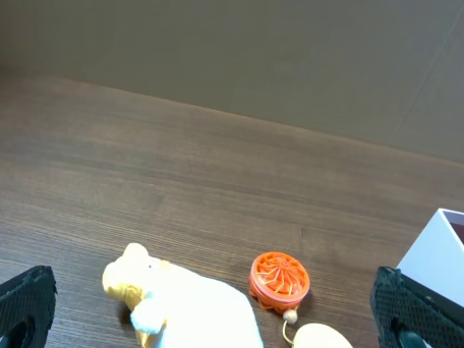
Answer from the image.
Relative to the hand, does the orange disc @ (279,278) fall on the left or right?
right

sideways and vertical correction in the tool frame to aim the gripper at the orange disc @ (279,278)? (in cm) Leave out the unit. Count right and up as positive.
[5.6, -14.2]

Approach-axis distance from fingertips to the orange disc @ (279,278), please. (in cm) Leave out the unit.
14.3

